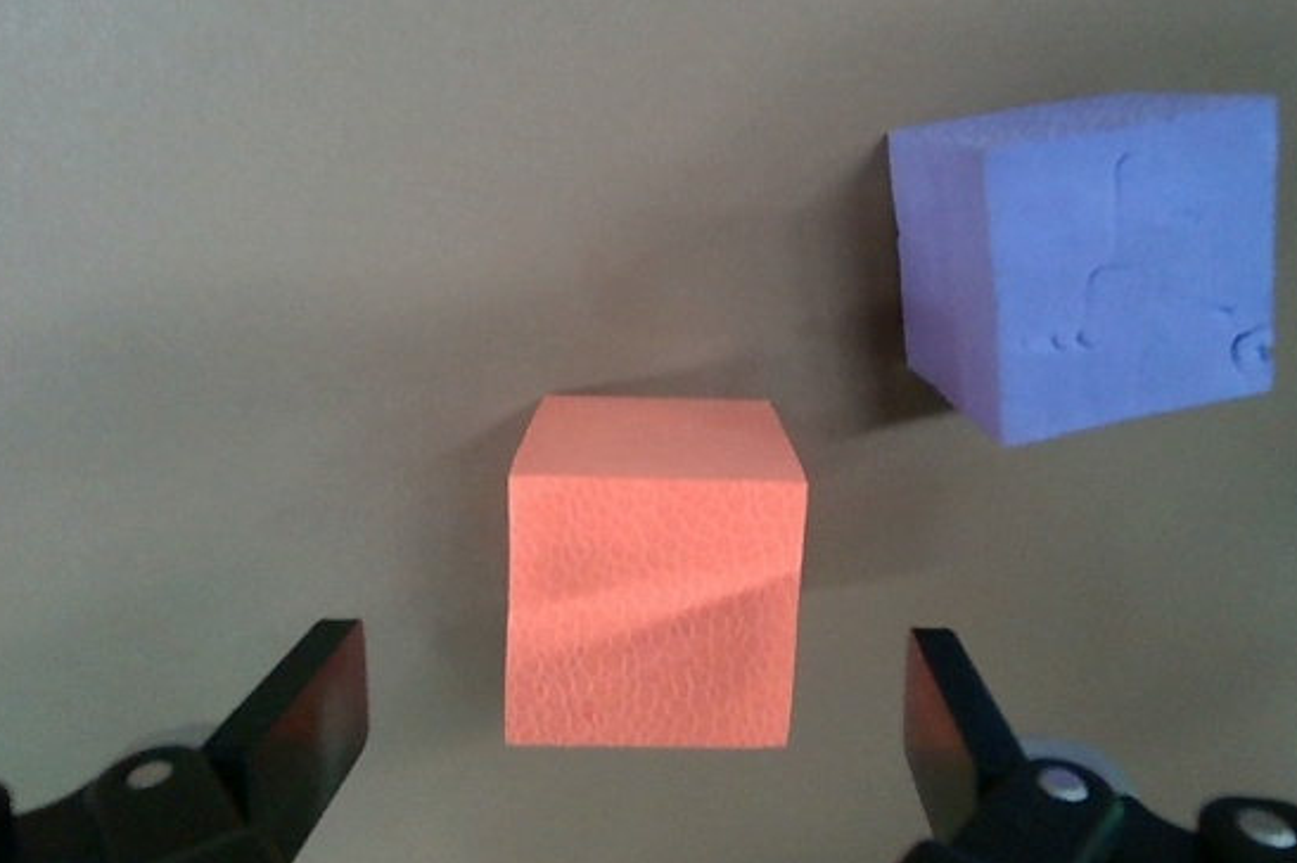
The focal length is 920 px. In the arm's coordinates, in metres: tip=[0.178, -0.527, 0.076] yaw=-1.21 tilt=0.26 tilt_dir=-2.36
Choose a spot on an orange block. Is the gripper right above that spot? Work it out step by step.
Orange block: pixel (657, 510)
Going straight down, the gripper lands at: (633, 619)
Offset right in the image: about 0.005 m
Offset up in the image: about 0.023 m
Image right, in the arm's axes = (cos(yaw), sin(yaw)) = (cos(-1.21), sin(-1.21)) = (0.353, -0.936)
Image up, in the arm's axes = (-sin(yaw), cos(yaw)) = (0.936, 0.353)
Move = offset right * image right + offset up * image up = 0.005 * (0.353, -0.936) + 0.023 * (0.936, 0.353) = (0.023, 0.003) m
Target = tip + move = (0.178, -0.527) + (0.023, 0.003) = (0.201, -0.524) m
Length of the move = sqrt(0.023^2 + 0.003^2) = 0.023 m
Lined up (within 0.02 m)? 0.023 >= 0.02, so no
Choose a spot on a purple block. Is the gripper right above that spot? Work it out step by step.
Purple block: pixel (1084, 243)
Going straight down, the gripper lands at: (633, 619)
Offset right in the image: about 0.089 m
Offset up in the image: about 0.069 m
Image right, in the arm's axes = (cos(yaw), sin(yaw)) = (cos(-1.21), sin(-1.21)) = (0.353, -0.936)
Image up, in the arm's axes = (-sin(yaw), cos(yaw)) = (0.936, 0.353)
Move = offset right * image right + offset up * image up = 0.089 * (0.353, -0.936) + 0.069 * (0.936, 0.353) = (0.096, -0.059) m
Target = tip + move = (0.178, -0.527) + (0.096, -0.059) = (0.274, -0.586) m
Length of the move = sqrt(0.096^2 + (-0.059)^2) = 0.113 m
Lined up (within 0.02 m)? 0.113 >= 0.02, so no
